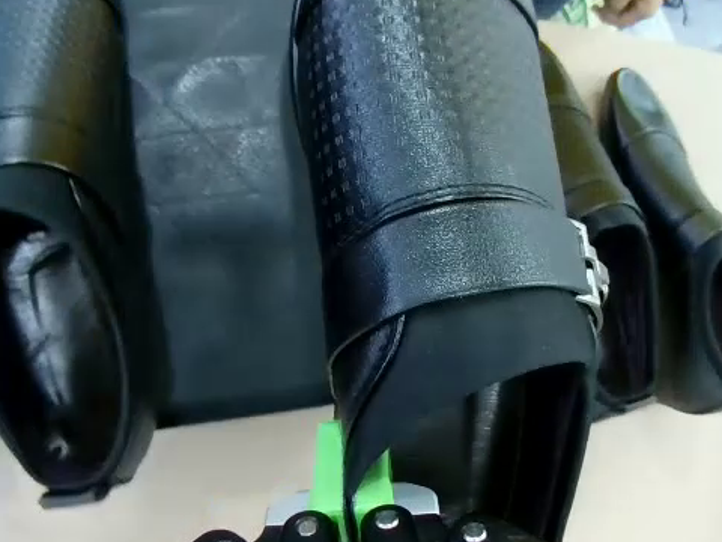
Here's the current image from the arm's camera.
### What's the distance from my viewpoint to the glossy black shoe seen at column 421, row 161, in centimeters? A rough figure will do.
12 centimeters.

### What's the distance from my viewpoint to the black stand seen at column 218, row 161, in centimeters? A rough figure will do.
25 centimeters.

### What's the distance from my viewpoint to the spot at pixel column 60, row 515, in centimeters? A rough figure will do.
29 centimeters.

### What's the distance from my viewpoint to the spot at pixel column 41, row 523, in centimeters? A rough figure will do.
29 centimeters.

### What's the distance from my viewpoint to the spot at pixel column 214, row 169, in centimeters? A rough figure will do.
25 centimeters.

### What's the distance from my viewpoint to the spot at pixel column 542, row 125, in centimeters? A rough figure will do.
13 centimeters.

